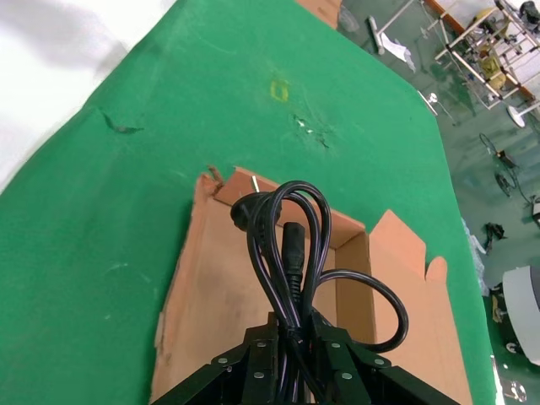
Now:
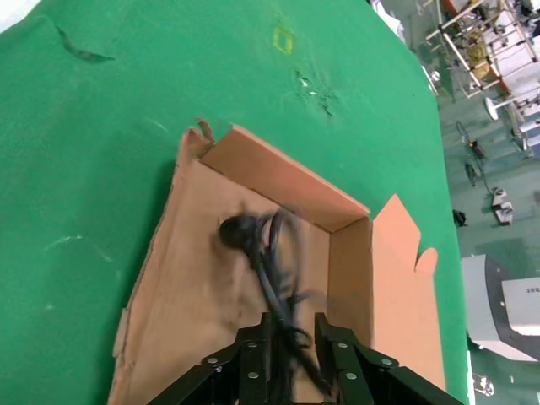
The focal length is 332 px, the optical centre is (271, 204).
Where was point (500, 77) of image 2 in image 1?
[519, 84]
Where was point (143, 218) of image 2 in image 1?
[172, 247]
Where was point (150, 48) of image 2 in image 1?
[170, 115]
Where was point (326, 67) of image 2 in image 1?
[320, 106]
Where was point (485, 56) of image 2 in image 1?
[499, 67]
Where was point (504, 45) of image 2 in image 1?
[518, 54]
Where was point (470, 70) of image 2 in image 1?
[485, 82]
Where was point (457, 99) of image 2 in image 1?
[478, 112]
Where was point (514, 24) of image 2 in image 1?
[523, 32]
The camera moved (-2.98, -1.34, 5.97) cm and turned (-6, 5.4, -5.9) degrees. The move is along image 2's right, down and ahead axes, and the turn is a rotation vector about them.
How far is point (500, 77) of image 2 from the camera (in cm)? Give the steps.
Same point in image 1: (519, 84)
Lens distortion: small
Corrected for the turn = (519, 84) rotated by (6, -5.4, 5.9) degrees = (494, 77)
Disparity in x = 494 - 500 = -6 px, too small to triangulate
Depth by eye ≈ 392.2 cm
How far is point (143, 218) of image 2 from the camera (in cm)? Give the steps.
Same point in image 1: (172, 247)
Lens distortion: small
Corrected for the turn = (172, 247) rotated by (6, -5.4, 5.9) degrees = (135, 201)
Disparity in y = 201 - 218 = -17 px
Pixels from centre = 201 - 204 = -3 px
Depth = (focal length · move down - pixels from centre · move ahead) / disparity = (332 · (-1.34) - (-3) · 5.97) / (-17) = (-444.88 - (-17.91)) / (-17) = -426.97 / (-17) = 25.1 cm
